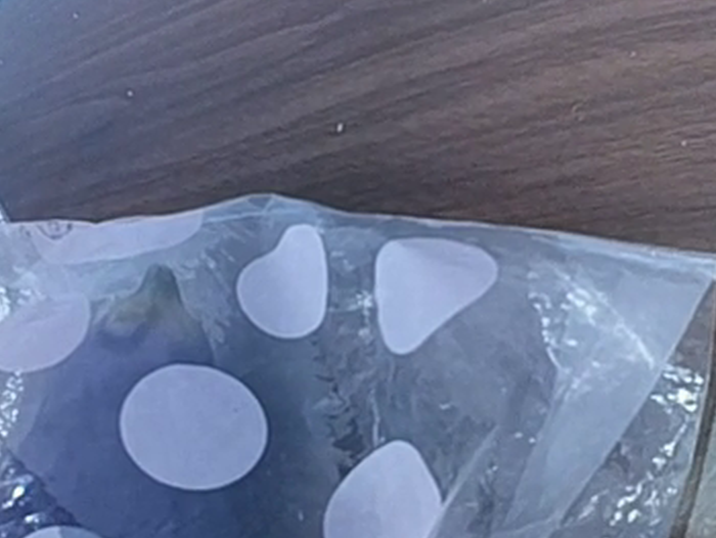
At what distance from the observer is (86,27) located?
40.1cm

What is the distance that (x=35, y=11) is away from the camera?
48.9cm

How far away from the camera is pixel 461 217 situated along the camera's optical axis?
0.183m

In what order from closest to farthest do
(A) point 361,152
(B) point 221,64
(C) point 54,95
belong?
(A) point 361,152 < (B) point 221,64 < (C) point 54,95

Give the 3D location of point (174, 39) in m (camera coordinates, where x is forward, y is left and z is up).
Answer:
(0.320, 0.091, 0.111)

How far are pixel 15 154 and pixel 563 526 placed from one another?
0.373 m

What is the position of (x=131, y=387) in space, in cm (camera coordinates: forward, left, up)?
(15.0, 5.1, -2.6)

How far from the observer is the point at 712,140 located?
0.495 ft

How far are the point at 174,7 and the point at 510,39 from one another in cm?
20.9

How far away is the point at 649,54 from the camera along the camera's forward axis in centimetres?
17.0

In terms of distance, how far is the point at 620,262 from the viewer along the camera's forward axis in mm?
150

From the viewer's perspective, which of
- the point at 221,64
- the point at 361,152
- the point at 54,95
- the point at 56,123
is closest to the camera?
the point at 361,152

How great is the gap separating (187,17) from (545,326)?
0.259 metres

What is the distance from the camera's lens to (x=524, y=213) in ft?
0.564

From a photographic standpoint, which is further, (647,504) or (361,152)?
(361,152)

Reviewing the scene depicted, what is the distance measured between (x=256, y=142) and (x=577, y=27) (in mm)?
119

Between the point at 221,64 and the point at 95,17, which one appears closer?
the point at 221,64

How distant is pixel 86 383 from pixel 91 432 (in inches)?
0.48

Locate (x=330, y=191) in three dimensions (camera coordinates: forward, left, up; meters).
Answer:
(0.215, 0.009, 0.024)

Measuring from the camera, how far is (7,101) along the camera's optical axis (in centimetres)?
43.3

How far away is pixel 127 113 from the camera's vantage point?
31.4 centimetres

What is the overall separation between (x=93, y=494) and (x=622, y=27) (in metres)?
0.181
